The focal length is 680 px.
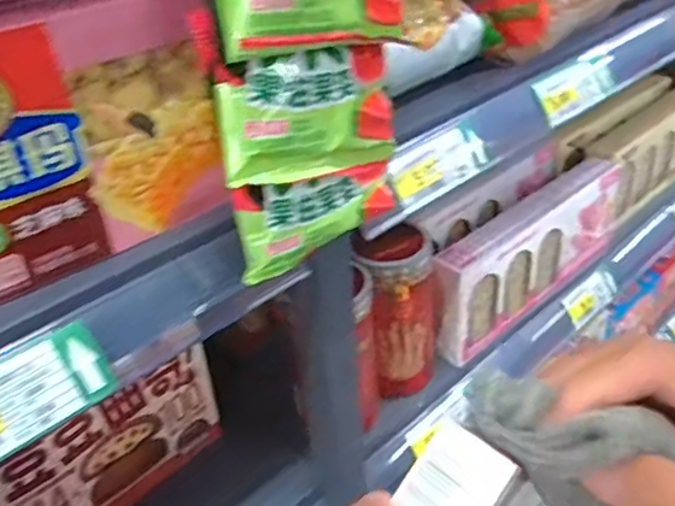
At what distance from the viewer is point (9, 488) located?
462mm

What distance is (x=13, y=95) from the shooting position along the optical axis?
0.293 meters

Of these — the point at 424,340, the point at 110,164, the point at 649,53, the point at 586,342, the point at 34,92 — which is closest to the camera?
the point at 34,92

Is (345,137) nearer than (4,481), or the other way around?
(345,137)

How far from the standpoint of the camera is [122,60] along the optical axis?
1.054 ft

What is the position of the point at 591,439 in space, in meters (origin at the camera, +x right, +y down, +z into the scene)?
(0.077, 0.057, 0.207)

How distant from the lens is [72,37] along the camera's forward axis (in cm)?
30.2

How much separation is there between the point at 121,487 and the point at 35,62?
364 millimetres

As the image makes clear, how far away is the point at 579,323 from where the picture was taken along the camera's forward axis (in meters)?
0.760

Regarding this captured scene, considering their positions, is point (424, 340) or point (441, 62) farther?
point (424, 340)

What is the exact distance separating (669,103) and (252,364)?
2.282 ft

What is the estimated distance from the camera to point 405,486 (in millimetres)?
214

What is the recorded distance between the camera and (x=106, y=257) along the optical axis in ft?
1.170

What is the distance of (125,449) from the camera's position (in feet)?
1.712

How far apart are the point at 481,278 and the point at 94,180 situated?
1.275ft

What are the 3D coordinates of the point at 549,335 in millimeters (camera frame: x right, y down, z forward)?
(251, 98, 803)

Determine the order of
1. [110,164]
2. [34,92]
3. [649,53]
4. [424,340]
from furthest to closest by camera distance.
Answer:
[649,53] > [424,340] > [110,164] > [34,92]

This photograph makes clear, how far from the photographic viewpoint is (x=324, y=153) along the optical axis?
0.324 metres

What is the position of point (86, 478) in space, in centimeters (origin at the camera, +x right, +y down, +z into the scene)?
(-18.7, 16.9, 50.6)

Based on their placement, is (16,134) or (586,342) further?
(586,342)

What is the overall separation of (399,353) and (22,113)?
39.1 cm

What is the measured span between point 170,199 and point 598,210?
1.767ft

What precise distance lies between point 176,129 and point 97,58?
5.2 cm
